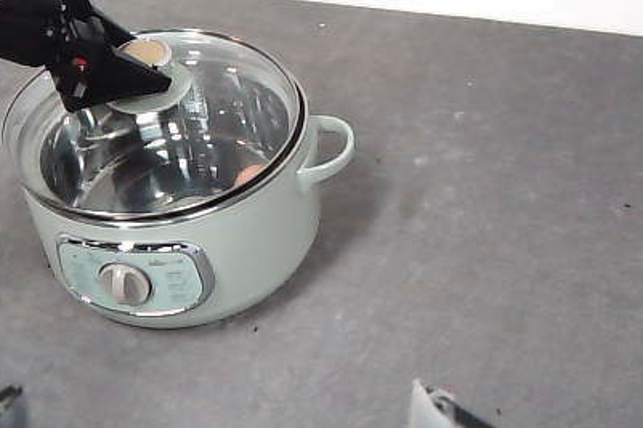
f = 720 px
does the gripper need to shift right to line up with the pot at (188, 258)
No.
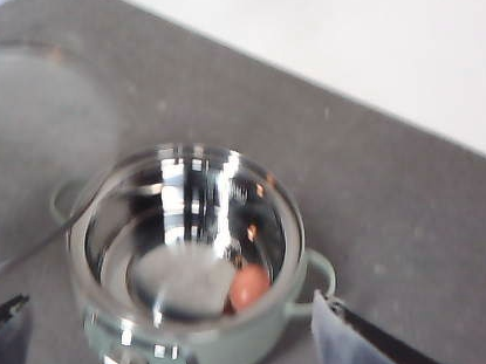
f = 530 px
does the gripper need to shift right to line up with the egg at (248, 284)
Yes.
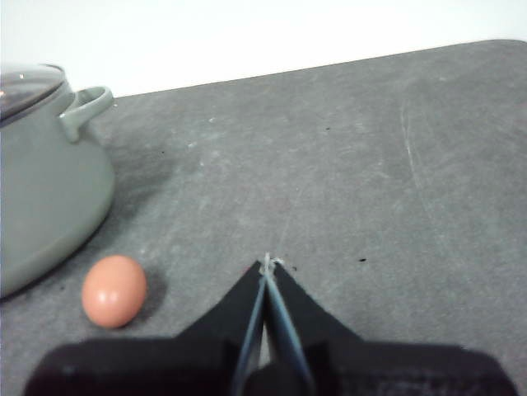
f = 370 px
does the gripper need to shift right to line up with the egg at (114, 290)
No.
